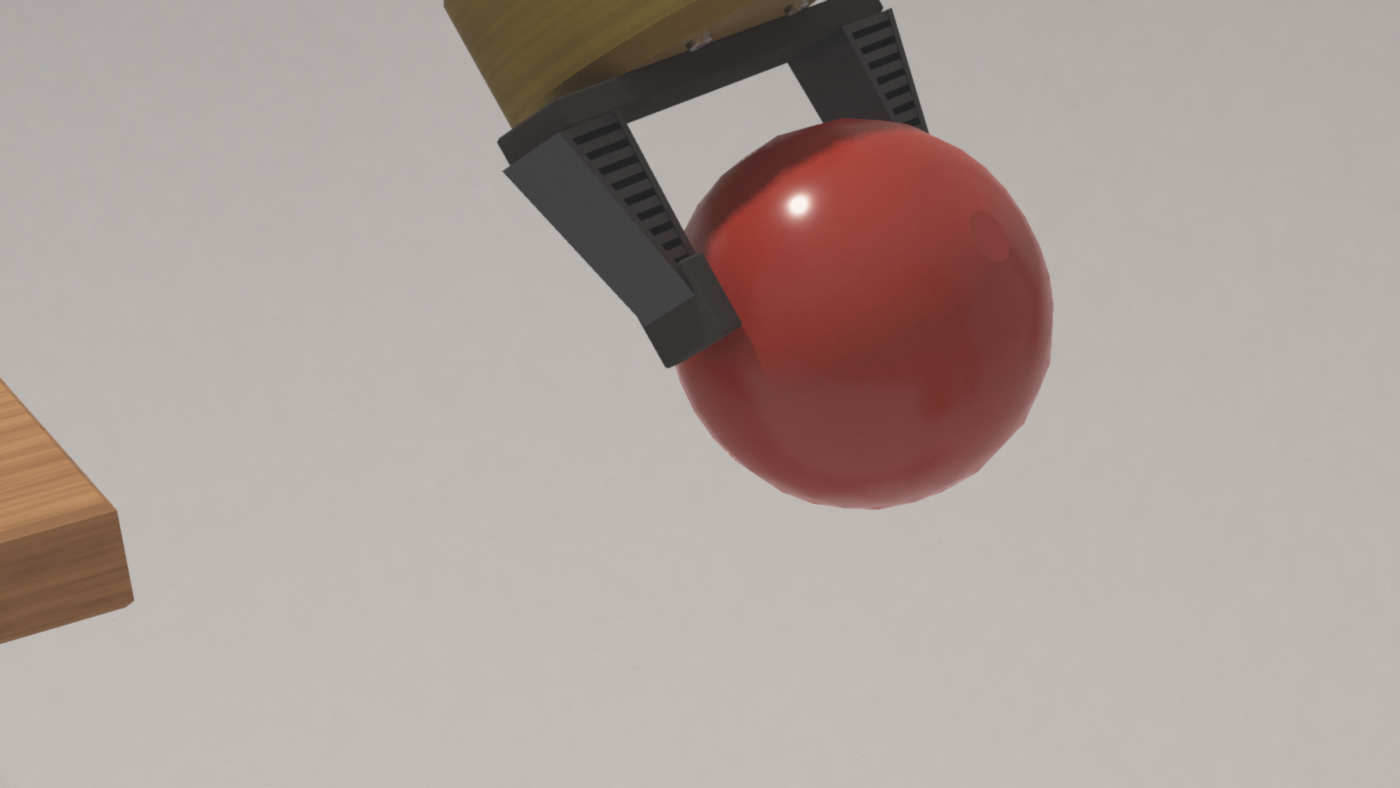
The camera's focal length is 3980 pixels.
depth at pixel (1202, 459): 2.36 metres
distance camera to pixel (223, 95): 3.25 metres
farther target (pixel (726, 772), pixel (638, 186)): pixel (726, 772)
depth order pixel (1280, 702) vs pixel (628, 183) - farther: pixel (1280, 702)
